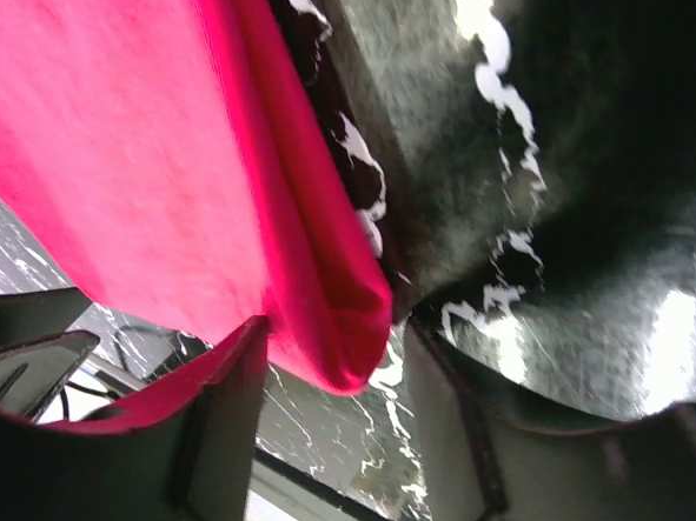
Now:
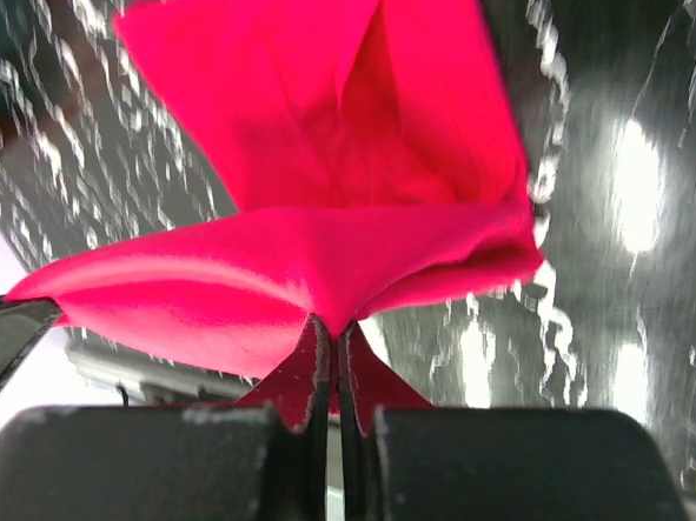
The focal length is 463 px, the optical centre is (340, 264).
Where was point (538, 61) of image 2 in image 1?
[471, 77]
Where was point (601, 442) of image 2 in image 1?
on the gripper
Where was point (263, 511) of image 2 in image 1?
on the gripper
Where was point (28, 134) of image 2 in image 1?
out of view
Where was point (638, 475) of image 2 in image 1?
on the gripper
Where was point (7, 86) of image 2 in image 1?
out of view
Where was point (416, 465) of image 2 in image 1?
on the gripper
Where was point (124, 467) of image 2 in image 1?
on the gripper
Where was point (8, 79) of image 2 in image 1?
out of view
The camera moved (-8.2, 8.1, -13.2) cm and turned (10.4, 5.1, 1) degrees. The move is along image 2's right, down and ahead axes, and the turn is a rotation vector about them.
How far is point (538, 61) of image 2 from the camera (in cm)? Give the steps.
Match in image 1: (471, 77)
Lens distortion: small
Corrected for the turn = (471, 77) rotated by (-10.4, -5.1, -1) degrees = (419, 170)
Shift in x = 419 - 538 = -119 px
Pixels from centre = 419 - 340 = 79 px
Depth = (focal length * move right - pixels from centre * move ahead) / shift = (463 * (-8.2) - 79 * (-13.2)) / (-119) = (-3796.6 - (-1042.8)) / (-119) = -2753.8 / (-119) = 23.1 cm
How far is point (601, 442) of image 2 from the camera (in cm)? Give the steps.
Match in image 1: it moves with the camera, so can't triangulate
Depth by eye: about 3.2 cm
